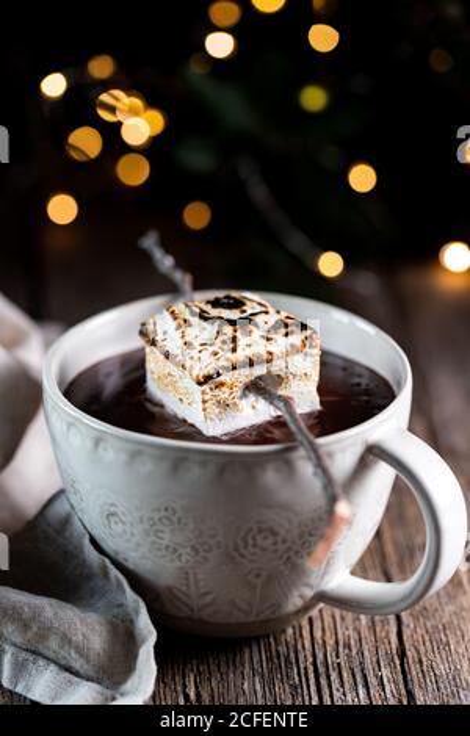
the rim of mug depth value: 44.7 cm
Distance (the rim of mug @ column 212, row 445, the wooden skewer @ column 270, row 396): 2.7 cm
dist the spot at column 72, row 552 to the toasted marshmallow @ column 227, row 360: 8.1 cm
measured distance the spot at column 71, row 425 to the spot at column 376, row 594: 10.0 cm
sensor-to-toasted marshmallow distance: 46.8 cm
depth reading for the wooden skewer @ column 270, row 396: 46.5 cm
